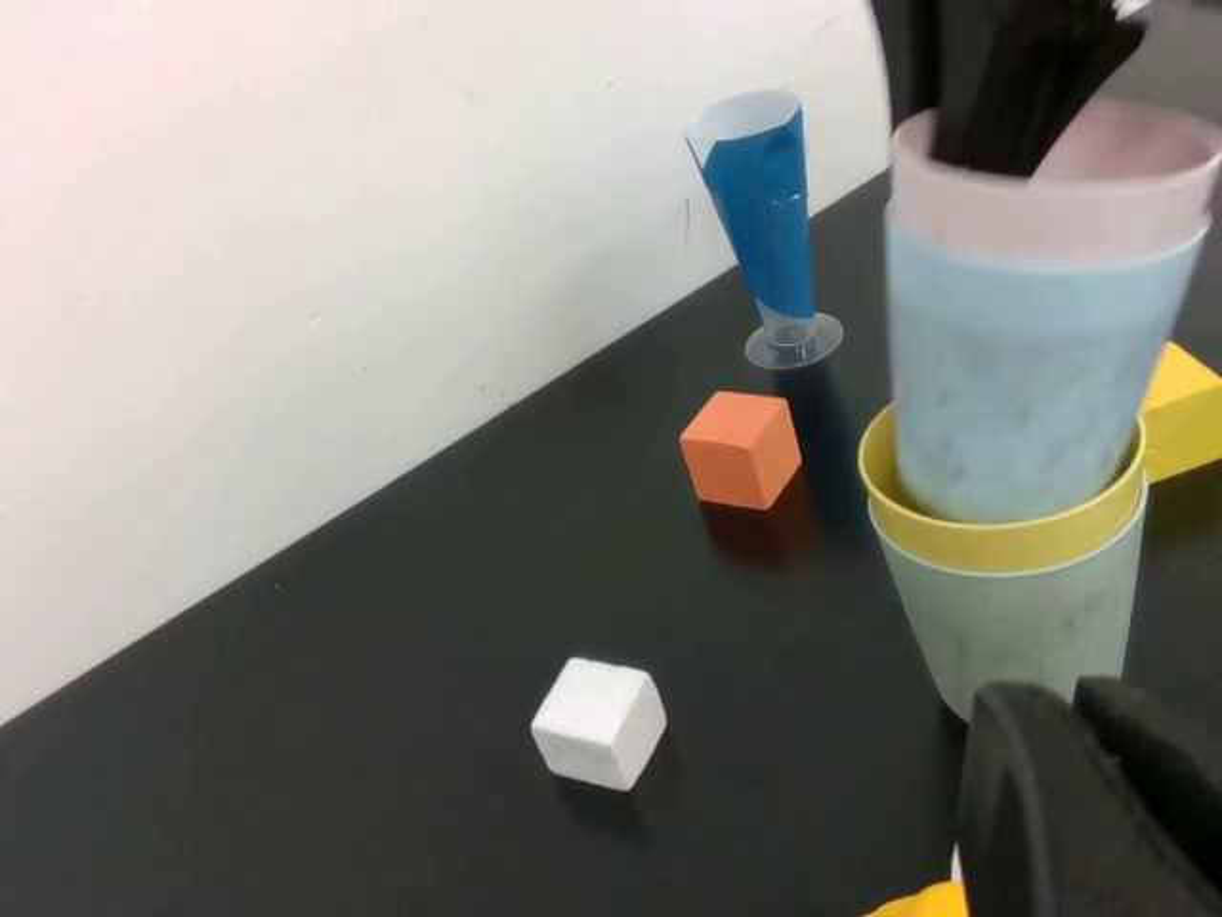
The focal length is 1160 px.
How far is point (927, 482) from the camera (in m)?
0.316
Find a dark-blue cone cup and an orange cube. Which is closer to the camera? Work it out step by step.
Dark-blue cone cup: at (766, 199), depth: about 53.5 cm
Orange cube: at (743, 447), depth: about 48.0 cm
Comparison: 48.0 < 53.5
Closer to the camera: orange cube
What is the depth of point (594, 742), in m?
0.390
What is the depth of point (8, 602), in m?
0.528
